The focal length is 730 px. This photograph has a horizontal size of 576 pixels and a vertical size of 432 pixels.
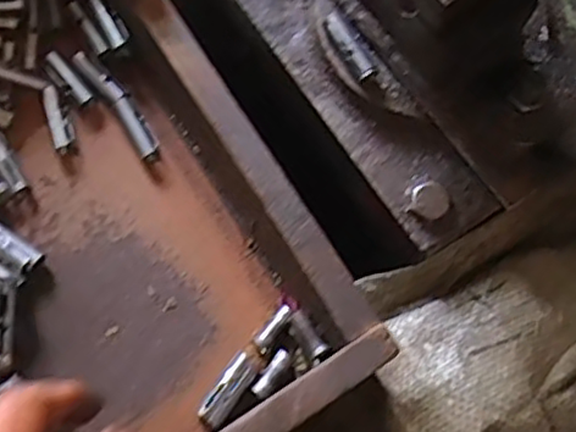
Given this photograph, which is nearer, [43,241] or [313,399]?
[313,399]

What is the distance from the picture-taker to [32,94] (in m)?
0.40

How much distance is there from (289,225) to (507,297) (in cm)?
12.7

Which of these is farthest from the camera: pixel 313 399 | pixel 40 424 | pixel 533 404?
pixel 533 404

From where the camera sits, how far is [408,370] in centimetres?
37.7

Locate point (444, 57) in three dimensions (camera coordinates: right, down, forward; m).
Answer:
(0.077, -0.078, 0.362)

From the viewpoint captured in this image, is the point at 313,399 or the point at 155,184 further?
the point at 155,184

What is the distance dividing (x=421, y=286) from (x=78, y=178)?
0.20 metres

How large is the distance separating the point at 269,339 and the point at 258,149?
9.7 cm

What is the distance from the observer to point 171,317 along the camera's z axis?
380mm

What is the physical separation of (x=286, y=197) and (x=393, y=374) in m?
0.11

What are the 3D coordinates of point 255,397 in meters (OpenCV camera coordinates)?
(-0.016, 0.089, 0.362)

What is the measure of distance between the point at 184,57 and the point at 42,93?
9.1cm

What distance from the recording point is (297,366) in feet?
1.23

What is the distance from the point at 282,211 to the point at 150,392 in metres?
0.11

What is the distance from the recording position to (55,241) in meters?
0.39

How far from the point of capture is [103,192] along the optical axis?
0.40 meters

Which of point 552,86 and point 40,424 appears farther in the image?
point 552,86

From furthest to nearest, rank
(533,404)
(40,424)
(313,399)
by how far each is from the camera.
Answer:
1. (533,404)
2. (313,399)
3. (40,424)

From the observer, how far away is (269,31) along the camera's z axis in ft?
1.33

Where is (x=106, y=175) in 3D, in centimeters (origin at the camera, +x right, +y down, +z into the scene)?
(-9.9, -2.2, 40.1)

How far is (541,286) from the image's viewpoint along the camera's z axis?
1.287 feet

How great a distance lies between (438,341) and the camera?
1.249ft
